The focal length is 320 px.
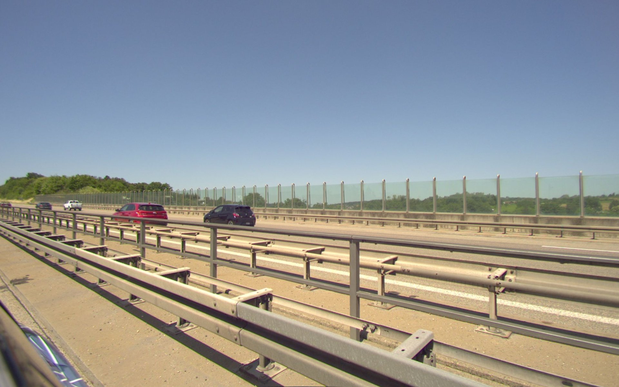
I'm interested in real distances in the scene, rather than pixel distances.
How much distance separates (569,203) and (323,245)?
1538cm

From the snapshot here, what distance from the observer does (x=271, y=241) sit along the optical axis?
43.9 feet

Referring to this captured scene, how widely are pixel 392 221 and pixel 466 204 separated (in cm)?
503

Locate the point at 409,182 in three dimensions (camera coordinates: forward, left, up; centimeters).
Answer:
(2406, -784, 70)

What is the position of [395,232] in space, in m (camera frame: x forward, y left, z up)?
(21.30, -5.99, -2.58)

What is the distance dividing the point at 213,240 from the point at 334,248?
17.2 ft

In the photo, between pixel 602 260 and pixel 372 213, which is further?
pixel 372 213

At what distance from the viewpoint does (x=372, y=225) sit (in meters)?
25.9

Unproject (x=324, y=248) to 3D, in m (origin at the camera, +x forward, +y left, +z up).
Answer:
(11.38, -0.71, -1.92)

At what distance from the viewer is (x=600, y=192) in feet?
56.3

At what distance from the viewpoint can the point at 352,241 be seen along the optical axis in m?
14.5

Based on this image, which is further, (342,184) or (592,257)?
(342,184)

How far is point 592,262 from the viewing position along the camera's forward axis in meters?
9.24

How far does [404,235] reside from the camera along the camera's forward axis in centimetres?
1890

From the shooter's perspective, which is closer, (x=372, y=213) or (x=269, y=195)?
(x=372, y=213)

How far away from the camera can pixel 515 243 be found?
589 inches

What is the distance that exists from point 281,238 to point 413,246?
584 centimetres

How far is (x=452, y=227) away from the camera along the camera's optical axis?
21854mm

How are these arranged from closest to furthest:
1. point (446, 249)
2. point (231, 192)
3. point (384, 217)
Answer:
point (446, 249), point (384, 217), point (231, 192)

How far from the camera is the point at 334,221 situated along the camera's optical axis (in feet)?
93.1

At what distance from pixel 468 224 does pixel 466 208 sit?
1597mm

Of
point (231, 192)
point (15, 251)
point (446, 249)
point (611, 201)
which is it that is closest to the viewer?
point (15, 251)

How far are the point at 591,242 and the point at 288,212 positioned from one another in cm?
2270
